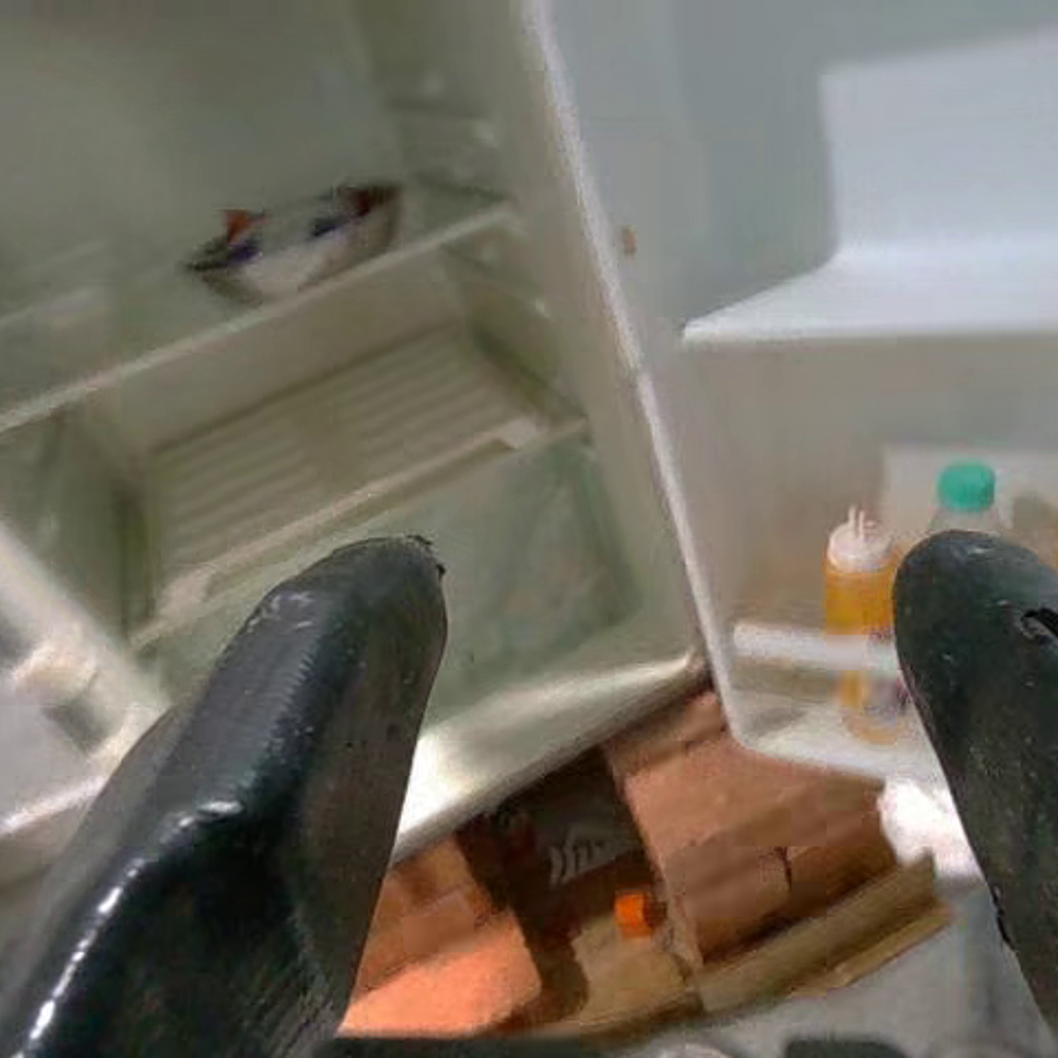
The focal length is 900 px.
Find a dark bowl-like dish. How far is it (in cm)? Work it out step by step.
Position in the image: (294, 241)
Edge pixels: (188, 270), (398, 220)
Size in pixels = √((398 − 188)² + (270 − 220)²) = 216 px
Actual size ≈ 13.7 cm
Distance = focal length × actual size ÷ size in pixels = 900 × 13.7 ÷ 216 = 57.1 cm
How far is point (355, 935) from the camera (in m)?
0.076
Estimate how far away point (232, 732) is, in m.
0.062
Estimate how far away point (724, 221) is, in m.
0.466
